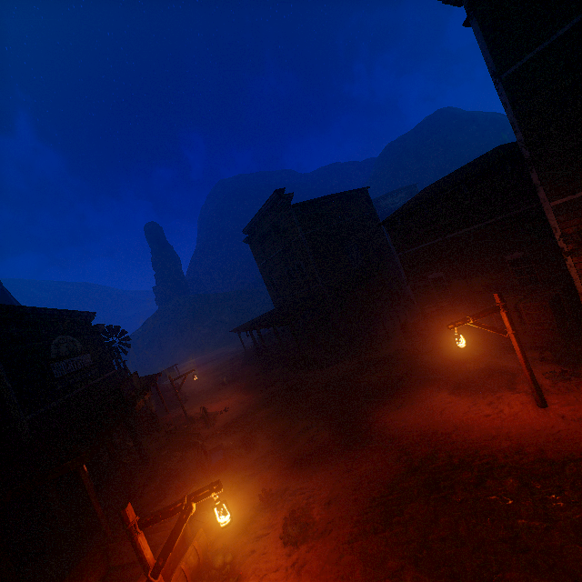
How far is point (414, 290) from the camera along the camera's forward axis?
57.4 feet

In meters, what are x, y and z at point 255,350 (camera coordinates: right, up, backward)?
(-3.63, -6.18, -30.20)

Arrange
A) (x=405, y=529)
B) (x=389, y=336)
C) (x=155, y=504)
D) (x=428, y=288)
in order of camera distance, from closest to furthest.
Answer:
(x=405, y=529) → (x=155, y=504) → (x=428, y=288) → (x=389, y=336)

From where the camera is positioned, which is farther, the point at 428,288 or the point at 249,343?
the point at 249,343

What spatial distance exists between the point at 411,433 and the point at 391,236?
38.0 feet

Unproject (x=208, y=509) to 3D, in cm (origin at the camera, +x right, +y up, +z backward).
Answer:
(-254, -675, -898)

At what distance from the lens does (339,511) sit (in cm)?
738

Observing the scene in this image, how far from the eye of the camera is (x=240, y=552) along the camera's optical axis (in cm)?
739

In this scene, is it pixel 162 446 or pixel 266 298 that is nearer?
pixel 162 446

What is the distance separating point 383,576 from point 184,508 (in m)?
4.01

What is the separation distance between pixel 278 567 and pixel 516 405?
25.4 feet

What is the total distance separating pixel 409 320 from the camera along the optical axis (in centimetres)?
2164

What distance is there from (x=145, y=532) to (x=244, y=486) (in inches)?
143

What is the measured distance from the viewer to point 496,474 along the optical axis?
6.63 meters

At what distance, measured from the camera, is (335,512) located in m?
7.41

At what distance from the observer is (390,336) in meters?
19.8

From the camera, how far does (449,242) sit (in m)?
14.6

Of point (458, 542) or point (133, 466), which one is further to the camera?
point (133, 466)

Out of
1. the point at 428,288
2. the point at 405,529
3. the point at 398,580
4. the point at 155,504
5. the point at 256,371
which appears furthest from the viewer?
the point at 256,371

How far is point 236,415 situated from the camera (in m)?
17.0

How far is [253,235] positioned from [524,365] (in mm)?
24504

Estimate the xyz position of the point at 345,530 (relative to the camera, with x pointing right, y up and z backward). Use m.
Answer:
(1.26, -5.58, -6.78)

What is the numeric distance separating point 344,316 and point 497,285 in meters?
10.2
